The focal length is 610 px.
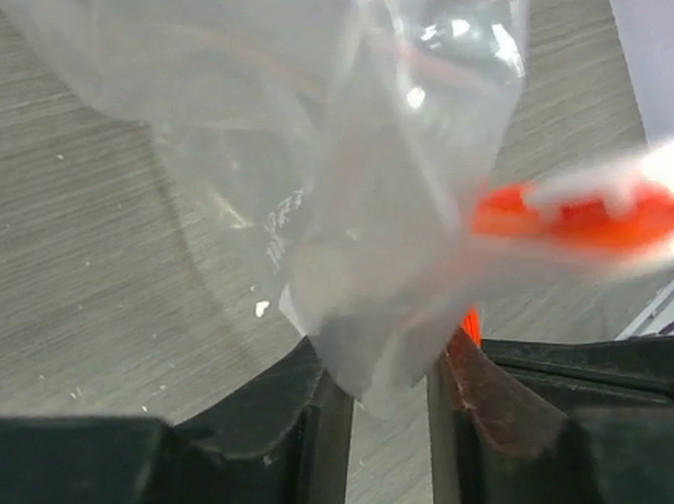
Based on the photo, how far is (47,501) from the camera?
0.110 ft

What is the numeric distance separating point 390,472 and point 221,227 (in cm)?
19.9

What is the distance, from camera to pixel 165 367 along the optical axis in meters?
0.325

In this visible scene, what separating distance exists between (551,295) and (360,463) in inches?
9.44

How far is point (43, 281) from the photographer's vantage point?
29.7cm

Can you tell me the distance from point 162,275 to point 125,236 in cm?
2.7

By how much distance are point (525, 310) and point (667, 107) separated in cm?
35.4

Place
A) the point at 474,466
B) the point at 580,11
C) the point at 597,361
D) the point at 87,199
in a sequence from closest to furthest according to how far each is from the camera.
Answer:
the point at 474,466
the point at 597,361
the point at 87,199
the point at 580,11

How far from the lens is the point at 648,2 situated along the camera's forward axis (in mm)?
643

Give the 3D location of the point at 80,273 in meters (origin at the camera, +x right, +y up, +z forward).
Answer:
(-0.123, -0.010, 0.306)

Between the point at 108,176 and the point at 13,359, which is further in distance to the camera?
the point at 108,176

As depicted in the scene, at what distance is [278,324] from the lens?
366 mm

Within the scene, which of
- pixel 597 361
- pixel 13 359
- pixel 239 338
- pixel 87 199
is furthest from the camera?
pixel 239 338

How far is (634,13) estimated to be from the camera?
643mm

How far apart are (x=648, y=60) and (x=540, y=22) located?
190mm

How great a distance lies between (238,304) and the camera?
352 millimetres

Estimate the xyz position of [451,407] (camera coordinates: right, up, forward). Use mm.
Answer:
(19, -25, 97)

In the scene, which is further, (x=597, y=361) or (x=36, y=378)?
(x=36, y=378)

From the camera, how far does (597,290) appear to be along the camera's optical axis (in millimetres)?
567

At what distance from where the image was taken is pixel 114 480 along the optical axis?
37 millimetres

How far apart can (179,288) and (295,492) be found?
268mm

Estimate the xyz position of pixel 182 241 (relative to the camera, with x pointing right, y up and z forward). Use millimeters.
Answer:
(-82, 6, 337)
